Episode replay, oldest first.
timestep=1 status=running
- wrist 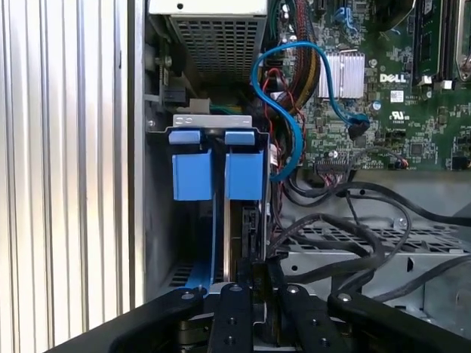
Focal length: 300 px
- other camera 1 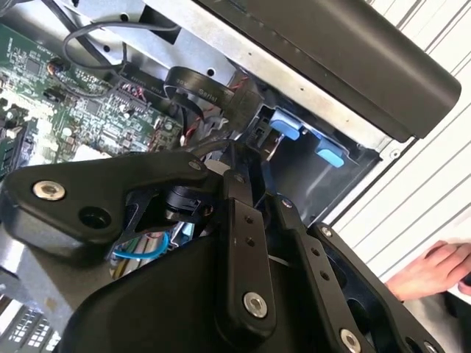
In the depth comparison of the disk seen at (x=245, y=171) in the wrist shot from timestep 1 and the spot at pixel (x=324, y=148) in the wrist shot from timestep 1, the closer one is the disk seen at (x=245, y=171) in the wrist shot from timestep 1.
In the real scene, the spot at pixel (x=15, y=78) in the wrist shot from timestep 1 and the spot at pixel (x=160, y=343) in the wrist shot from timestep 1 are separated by 13.5 inches, point to point.
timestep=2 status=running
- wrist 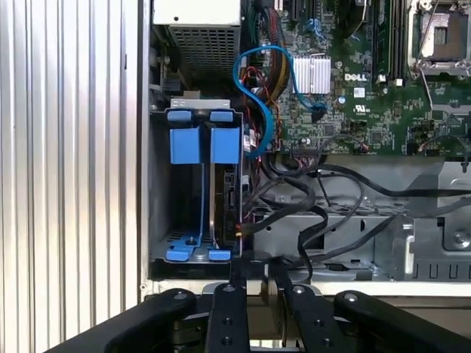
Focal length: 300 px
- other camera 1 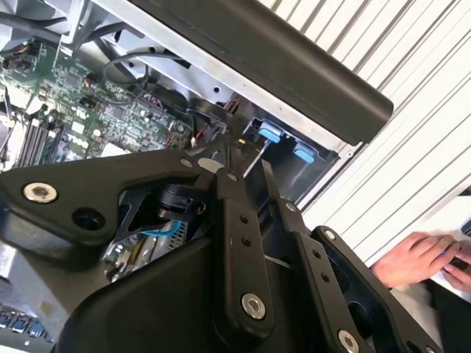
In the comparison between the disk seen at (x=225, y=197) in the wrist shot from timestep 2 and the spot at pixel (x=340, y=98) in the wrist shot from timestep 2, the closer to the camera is the disk seen at (x=225, y=197) in the wrist shot from timestep 2.
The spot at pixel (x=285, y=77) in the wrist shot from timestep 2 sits 11.6 inches from the camera.
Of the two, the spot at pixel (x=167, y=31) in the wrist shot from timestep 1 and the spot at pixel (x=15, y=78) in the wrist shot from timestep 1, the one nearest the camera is the spot at pixel (x=167, y=31) in the wrist shot from timestep 1.
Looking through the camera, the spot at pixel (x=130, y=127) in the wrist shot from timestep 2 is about 14.8 inches away.
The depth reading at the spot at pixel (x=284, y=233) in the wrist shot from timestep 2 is 11.1 inches.
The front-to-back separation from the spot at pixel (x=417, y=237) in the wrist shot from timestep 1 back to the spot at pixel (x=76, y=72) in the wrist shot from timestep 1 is 1.7 inches.
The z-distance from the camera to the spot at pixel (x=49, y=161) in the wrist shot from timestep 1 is 12.5 inches.
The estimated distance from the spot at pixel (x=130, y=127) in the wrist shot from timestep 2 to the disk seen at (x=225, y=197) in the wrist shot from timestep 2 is 8.2 inches.
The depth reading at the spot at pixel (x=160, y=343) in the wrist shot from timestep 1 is 3.7 inches.
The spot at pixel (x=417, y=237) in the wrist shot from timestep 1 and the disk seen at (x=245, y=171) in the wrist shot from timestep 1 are 8.0 inches apart.
